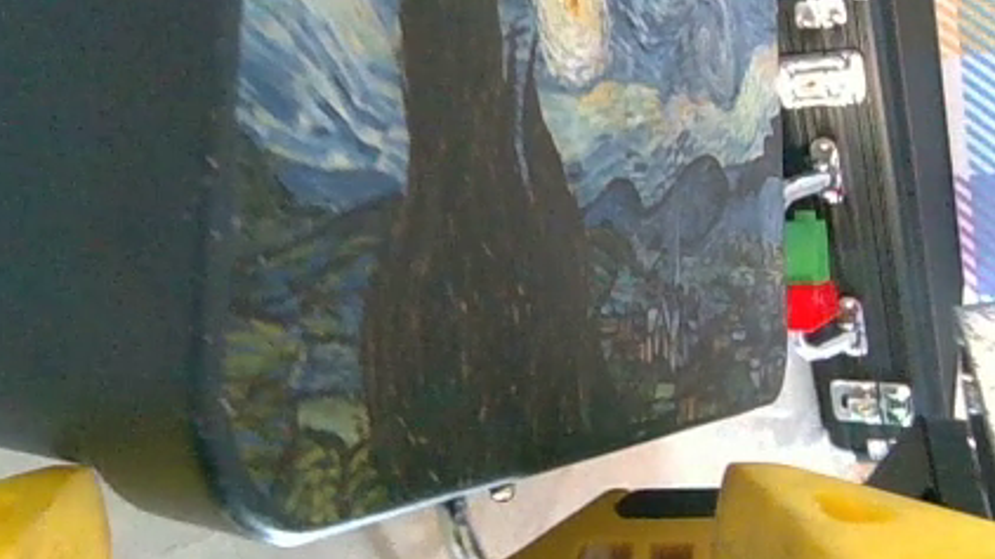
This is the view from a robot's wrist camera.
> In this photo, with respect to the blue painted tin at [486, 24], does the black case at [890, 189] appear left or right?
Right.
> If the robot picked up the blue painted tin at [486, 24] and carried it to the black case at [890, 189], would that object end up farther from the camera or closer to it than where it started?
Farther.
> With respect to the image's vertical axis, is the blue painted tin at [486, 24] displaced down or up from the black case at [890, 189]?
Up.
